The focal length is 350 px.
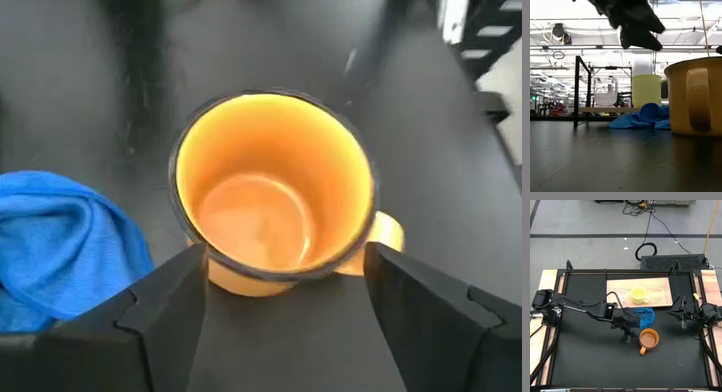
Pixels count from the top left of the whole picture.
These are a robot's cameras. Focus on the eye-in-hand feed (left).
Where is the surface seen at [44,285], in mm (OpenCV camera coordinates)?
(-138, 57, 220)

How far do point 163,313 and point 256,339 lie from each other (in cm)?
18.3

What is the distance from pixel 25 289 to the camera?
0.215 meters

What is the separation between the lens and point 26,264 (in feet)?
0.720

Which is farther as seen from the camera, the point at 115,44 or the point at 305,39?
the point at 305,39

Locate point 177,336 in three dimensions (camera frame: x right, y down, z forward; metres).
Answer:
(-0.018, 0.030, 0.076)

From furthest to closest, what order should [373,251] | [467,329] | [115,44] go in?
[115,44]
[373,251]
[467,329]

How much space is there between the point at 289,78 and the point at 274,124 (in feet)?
0.449

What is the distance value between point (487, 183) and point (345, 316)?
0.186 m

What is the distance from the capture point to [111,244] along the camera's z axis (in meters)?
0.228

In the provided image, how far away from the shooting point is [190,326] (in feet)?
0.282

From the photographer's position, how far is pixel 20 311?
0.210 m

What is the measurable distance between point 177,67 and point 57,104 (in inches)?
4.20

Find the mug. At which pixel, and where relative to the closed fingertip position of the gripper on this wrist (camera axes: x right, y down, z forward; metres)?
(270, 207), offset (-0.002, -0.011, 0.159)

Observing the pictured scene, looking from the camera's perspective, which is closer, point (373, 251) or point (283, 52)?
point (373, 251)

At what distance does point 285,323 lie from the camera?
241 millimetres

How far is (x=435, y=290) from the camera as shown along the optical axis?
0.239 ft

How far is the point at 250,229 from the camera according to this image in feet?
0.857
